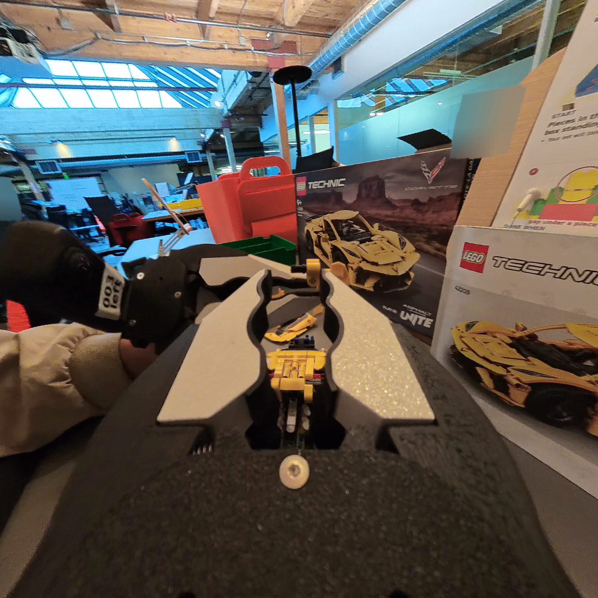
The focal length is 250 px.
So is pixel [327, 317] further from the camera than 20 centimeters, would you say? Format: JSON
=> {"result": false}
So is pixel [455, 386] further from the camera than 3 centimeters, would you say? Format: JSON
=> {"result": true}
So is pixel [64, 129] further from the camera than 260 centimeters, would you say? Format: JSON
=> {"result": true}
